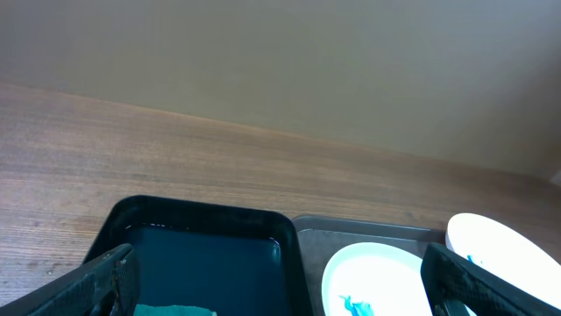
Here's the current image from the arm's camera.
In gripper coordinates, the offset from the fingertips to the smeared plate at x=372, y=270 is 11.2cm to the right, 20.1cm down and 17.9cm forward.
